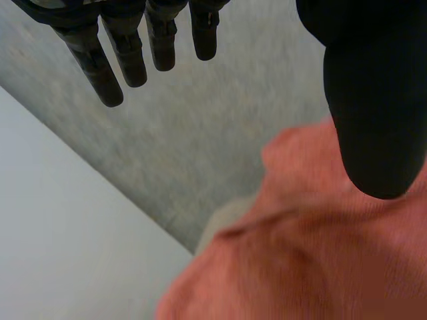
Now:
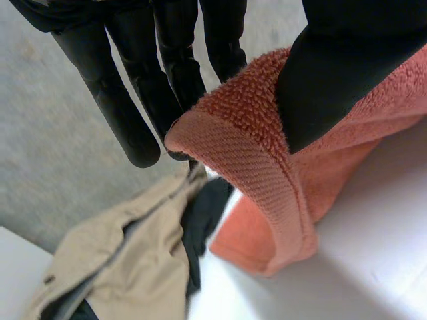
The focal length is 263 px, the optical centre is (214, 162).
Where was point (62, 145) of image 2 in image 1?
[200, 112]
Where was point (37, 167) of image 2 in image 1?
[173, 138]
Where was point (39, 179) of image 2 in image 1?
[174, 154]
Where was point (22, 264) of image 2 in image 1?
[154, 252]
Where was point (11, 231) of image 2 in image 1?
[144, 213]
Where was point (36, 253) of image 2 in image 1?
[168, 242]
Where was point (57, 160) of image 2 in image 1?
[193, 131]
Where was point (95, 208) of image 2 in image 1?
[232, 193]
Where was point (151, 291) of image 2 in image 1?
out of view
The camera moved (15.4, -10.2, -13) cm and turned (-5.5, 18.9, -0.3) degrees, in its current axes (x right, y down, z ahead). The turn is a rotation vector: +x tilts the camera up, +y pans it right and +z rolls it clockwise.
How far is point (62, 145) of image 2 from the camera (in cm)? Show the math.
Same point in image 1: (200, 112)
Lens distortion: small
Without the rotation = (200, 112) rotated by (5.5, -18.9, 0.3) degrees = (107, 80)
Shift in y = 80 - 145 = -65 px
Pixels from centre = 80 - 162 = -82 px
Depth = (focal length * move down - pixels from centre * move ahead) / shift = (263 * (-10.2) - (-82) * (-13)) / (-65) = (-2682.6 - 1066) / (-65) = -3748.6 / (-65) = 57.7 cm
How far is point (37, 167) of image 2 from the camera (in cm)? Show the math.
Same point in image 1: (173, 138)
Lens distortion: small
Without the rotation = (173, 138) rotated by (5.5, -18.9, 0.3) degrees = (74, 107)
Shift in y = 107 - 167 = -60 px
Pixels from centre = 107 - 162 = -55 px
Depth = (focal length * move down - pixels from centre * move ahead) / shift = (263 * (-10.2) - (-55) * (-13)) / (-60) = (-2682.6 - 715) / (-60) = -3397.6 / (-60) = 56.6 cm
